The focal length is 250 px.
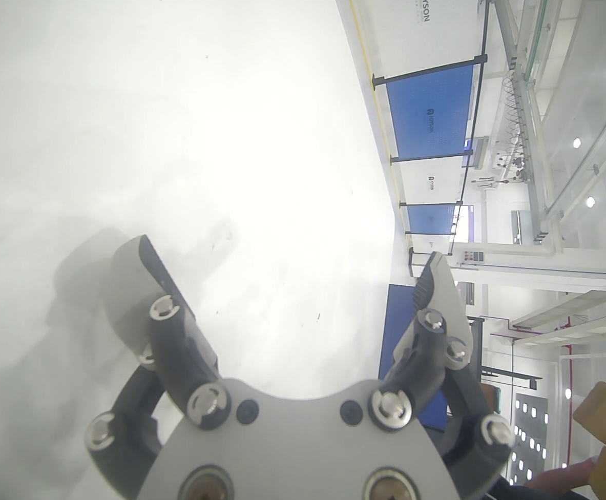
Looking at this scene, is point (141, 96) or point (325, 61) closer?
point (141, 96)

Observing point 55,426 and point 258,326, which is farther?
point 258,326

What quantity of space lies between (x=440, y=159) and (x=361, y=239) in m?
4.02

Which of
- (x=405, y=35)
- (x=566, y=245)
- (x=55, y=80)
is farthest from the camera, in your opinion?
(x=566, y=245)

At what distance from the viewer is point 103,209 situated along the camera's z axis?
102 millimetres

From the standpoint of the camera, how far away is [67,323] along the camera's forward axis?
93mm

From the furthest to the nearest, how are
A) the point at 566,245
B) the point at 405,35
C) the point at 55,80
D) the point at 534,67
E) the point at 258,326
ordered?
the point at 566,245 → the point at 534,67 → the point at 405,35 → the point at 258,326 → the point at 55,80

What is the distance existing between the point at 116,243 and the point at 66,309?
3.2cm

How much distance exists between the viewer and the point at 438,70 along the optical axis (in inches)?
98.93

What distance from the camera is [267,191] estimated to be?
0.662 feet

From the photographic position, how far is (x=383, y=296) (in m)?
0.72

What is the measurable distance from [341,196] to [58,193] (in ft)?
1.04

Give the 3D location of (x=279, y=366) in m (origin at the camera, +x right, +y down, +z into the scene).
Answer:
(-0.022, 0.111, 0.236)

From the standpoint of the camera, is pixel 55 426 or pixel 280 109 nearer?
pixel 55 426

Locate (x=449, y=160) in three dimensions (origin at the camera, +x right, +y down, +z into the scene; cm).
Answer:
(223.5, -136.1, 364.2)

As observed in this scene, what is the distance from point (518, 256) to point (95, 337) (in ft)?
25.30

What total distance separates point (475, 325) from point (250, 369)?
2.11 meters

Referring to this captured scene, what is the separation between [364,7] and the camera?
2.20 metres

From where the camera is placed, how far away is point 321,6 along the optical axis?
26.5cm

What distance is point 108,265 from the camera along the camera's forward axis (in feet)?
0.30

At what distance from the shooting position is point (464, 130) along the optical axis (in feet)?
10.12

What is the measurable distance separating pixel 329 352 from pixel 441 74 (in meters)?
3.36

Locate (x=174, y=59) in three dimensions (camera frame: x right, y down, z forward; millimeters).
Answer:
(-68, -101, 122)
